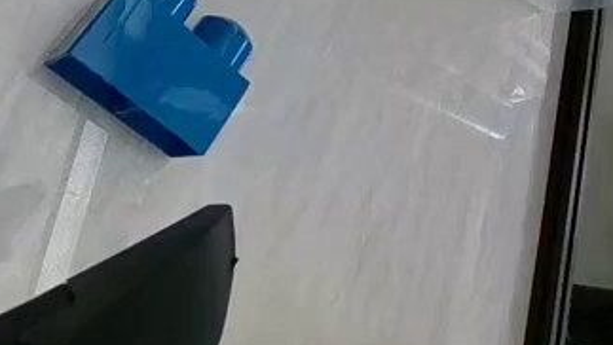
For alignment with the blue block, how should the TCP move across and up or down in its own frame? Answer in a sentence. -> Shift it 94 mm to the left and 1 mm up.
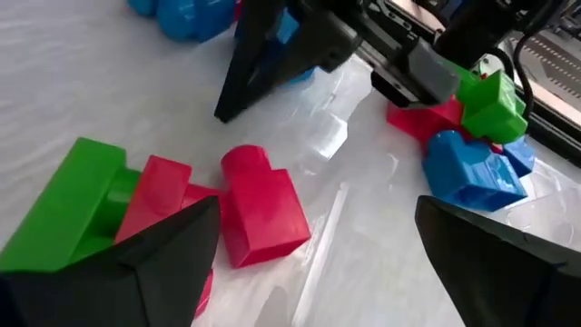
For alignment with the green block near x=69, y=204, how should the TCP move across and up or down in its own frame? Answer in a sentence. -> Shift it 91 mm to the left and 5 mm up.
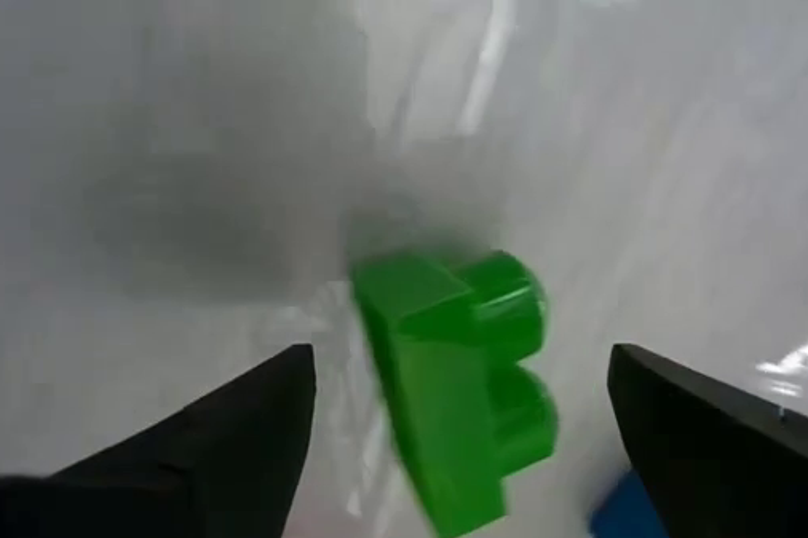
For alignment with the green block near x=457, y=391, how should the TCP move across and up or down in its own frame? Answer in a sentence. -> Shift it 1 mm to the left and 6 mm down.
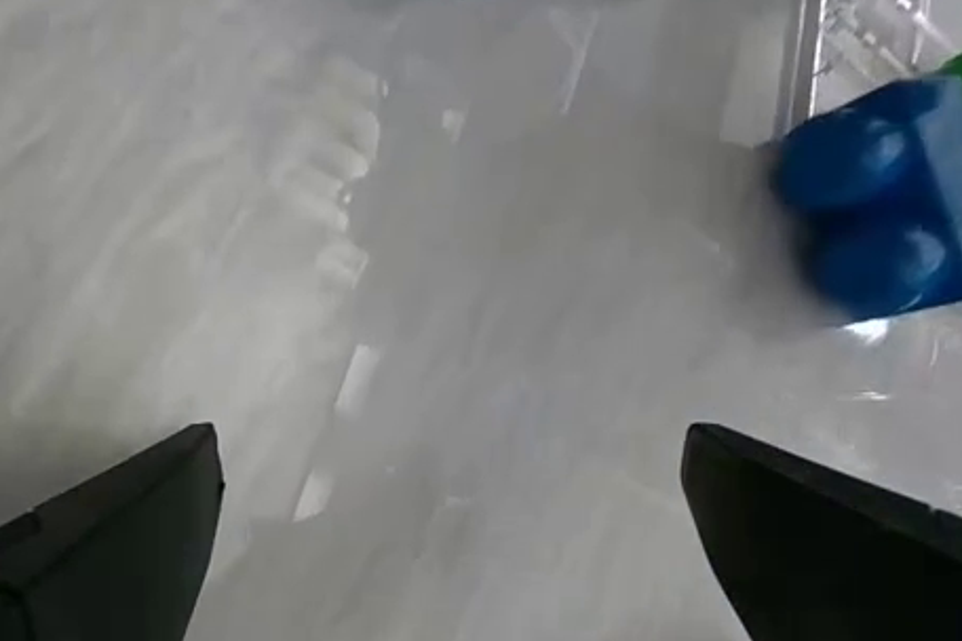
For alignment with the blue block near x=899, y=201, how should the TCP move across and up or down in its own frame? Answer in a sentence. -> Shift it 133 mm to the right and 28 mm up.
